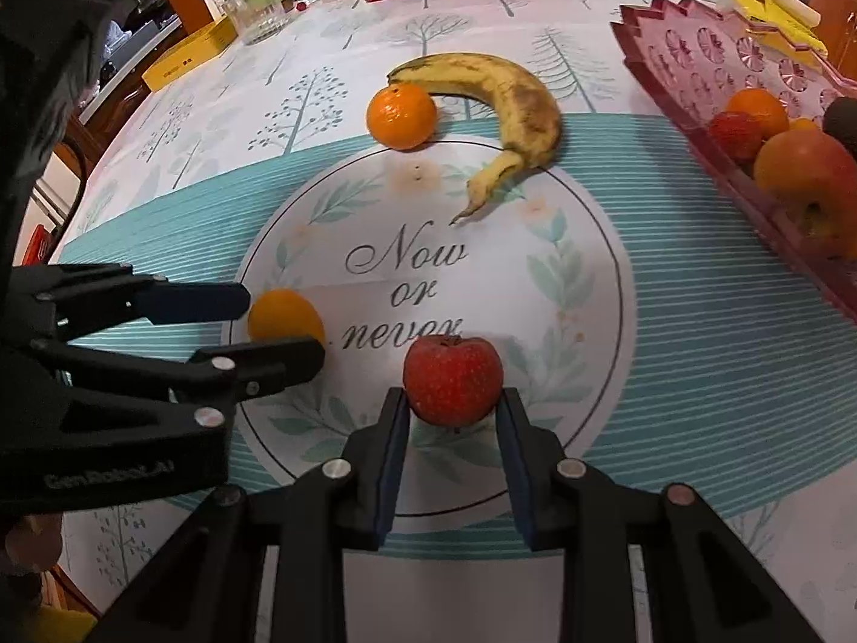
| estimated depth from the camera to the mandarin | 18.3 cm. |
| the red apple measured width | 3.1 cm. |
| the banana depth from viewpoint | 18.2 cm. |
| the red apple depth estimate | 10.6 cm. |
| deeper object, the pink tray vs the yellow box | The yellow box. |
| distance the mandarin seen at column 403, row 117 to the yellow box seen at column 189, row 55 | 55.6 cm. |
